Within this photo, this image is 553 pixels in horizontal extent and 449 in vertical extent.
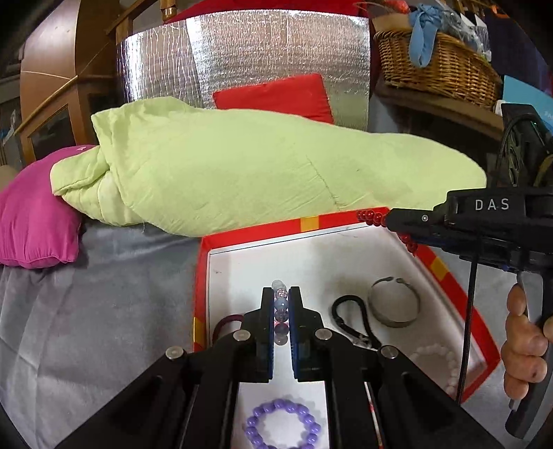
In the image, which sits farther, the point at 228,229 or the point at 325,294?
the point at 228,229

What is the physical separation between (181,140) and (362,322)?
291mm

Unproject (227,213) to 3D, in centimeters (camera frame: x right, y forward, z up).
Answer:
(-6.2, 26.4, 1.4)

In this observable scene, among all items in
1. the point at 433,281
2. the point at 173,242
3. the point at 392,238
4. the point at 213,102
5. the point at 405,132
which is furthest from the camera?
the point at 405,132

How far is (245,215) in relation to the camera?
269mm

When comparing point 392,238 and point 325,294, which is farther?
point 392,238

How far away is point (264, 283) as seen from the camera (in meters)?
0.229

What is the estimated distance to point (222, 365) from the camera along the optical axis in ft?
0.198

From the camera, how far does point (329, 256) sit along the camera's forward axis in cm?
25.2

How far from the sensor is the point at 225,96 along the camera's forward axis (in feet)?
2.185

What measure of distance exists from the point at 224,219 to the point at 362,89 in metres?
0.820

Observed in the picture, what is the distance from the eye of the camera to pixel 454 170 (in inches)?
11.80

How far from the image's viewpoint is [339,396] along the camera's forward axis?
0.150 ft

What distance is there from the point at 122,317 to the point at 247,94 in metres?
0.748

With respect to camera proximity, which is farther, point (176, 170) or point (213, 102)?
point (213, 102)

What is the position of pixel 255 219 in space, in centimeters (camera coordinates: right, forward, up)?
(-2.7, 27.4, 0.6)

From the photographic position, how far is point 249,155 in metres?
0.250

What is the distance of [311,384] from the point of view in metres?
0.138

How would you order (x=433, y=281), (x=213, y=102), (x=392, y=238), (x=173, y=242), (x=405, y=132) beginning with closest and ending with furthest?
(x=433, y=281), (x=392, y=238), (x=173, y=242), (x=213, y=102), (x=405, y=132)

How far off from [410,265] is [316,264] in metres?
0.124

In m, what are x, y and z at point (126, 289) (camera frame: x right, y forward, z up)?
(-0.209, 0.235, -0.087)

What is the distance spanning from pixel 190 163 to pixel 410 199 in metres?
0.320

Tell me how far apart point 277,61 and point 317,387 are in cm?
90.5
